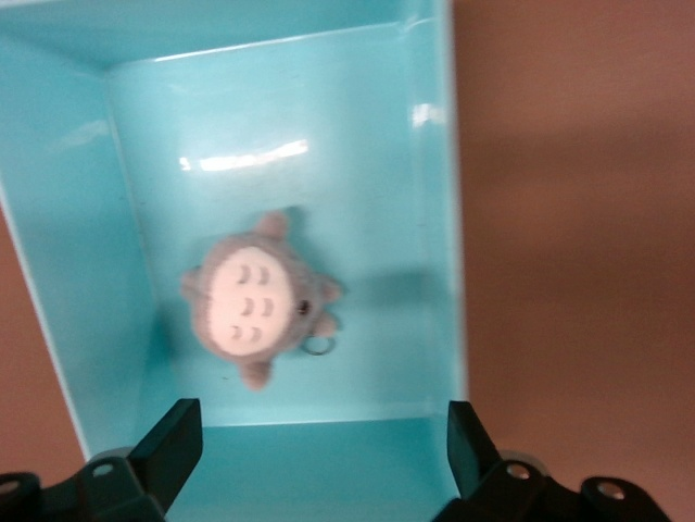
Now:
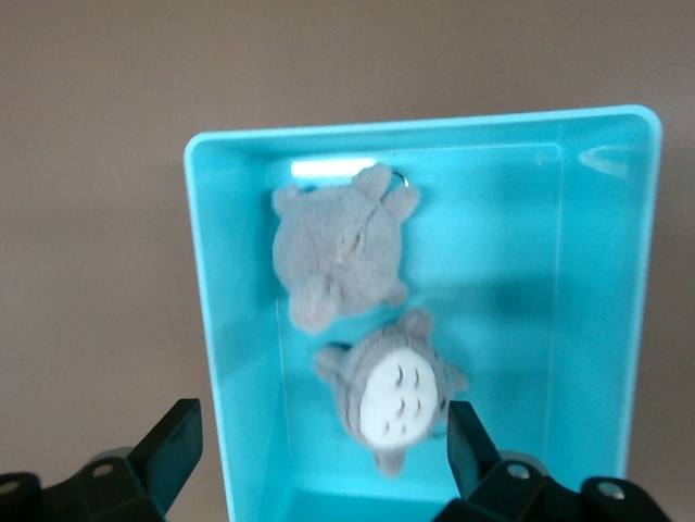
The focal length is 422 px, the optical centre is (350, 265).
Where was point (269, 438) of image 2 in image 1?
[137, 368]
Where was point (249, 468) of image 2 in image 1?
[102, 393]
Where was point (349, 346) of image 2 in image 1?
hidden
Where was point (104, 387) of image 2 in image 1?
out of view
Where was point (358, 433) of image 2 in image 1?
[210, 342]
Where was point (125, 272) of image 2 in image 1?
out of view
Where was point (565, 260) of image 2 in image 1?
[419, 149]
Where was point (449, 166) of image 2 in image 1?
[292, 59]
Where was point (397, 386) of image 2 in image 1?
[242, 285]
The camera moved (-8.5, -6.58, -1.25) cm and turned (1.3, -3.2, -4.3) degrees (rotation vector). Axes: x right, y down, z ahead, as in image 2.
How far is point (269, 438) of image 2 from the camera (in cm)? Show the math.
Same point in image 1: (137, 368)
Lens distortion: small
Corrected for the turn = (137, 368) rotated by (-1.3, 3.2, 4.3) degrees = (158, 360)
Disparity in x = 158 − 269 = -111 px
Pixels from centre = 158 − 350 = -192 px
Depth = (focal length × move right − pixels from centre × move ahead) / disparity = (422 × (-8.5) − (-192) × (-1.25)) / (-111) = (-3587 − 240) / (-111) = -3827 / (-111) = 34.5 cm
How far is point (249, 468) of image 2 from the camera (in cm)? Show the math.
Same point in image 1: (102, 393)
Lens distortion: small
Corrected for the turn = (102, 393) rotated by (-1.3, 3.2, 4.3) degrees = (122, 382)
Disparity in x = 122 − 249 = -127 px
Pixels from centre = 122 − 350 = -228 px
Depth = (focal length × move right − pixels from centre × move ahead) / disparity = (422 × (-8.5) − (-228) × (-1.25)) / (-127) = (-3587 − 285) / (-127) = -3872 / (-127) = 30.5 cm
